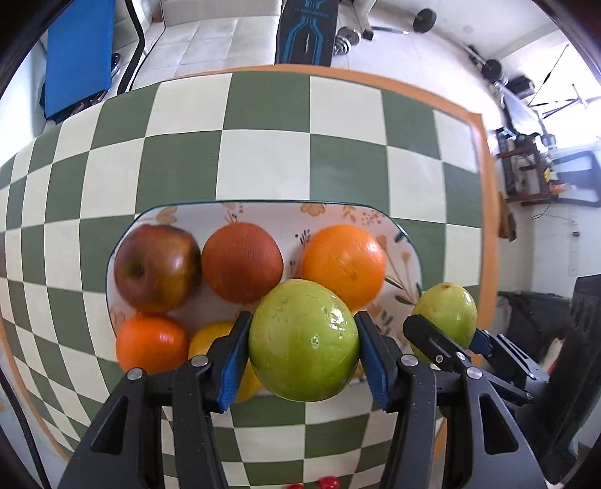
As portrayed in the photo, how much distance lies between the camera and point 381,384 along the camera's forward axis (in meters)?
0.068

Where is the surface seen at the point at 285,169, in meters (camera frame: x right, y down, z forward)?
(-0.014, -0.073, 0.186)

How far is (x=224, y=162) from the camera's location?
176 millimetres

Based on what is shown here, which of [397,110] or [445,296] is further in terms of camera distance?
[397,110]

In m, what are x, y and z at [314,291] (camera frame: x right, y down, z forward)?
(0.005, 0.016, 0.100)

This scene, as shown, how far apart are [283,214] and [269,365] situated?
110 mm

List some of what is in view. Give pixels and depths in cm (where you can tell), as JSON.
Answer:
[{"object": "dark exercise bench", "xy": [306, 29]}, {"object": "green-and-cream checked tablecloth", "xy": [262, 158], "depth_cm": 18.2}]

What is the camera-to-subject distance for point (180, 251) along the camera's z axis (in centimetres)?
12.7

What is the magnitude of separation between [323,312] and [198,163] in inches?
6.41

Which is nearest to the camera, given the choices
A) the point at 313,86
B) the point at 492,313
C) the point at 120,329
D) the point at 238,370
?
the point at 238,370

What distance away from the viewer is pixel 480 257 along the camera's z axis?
236 millimetres

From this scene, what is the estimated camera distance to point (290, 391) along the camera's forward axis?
0.084 metres

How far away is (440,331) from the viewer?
104 mm

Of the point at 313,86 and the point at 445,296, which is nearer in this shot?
the point at 445,296

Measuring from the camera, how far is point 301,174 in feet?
0.620

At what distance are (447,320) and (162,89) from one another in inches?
12.31

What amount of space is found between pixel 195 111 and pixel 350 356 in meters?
0.226

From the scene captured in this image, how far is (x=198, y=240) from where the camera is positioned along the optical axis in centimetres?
16.6
